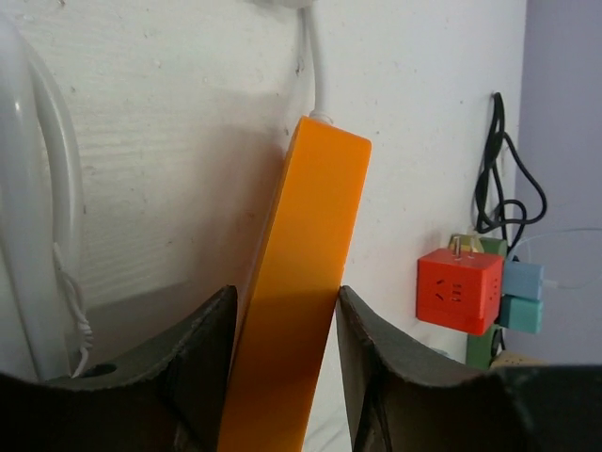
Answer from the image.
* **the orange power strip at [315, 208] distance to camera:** 13.5cm.
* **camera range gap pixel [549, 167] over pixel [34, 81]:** 52.2cm.
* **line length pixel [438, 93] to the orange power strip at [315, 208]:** 25.8cm.
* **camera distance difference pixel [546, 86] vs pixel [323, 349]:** 47.4cm.
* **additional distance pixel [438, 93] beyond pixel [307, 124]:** 19.8cm.
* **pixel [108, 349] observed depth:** 13.2cm.
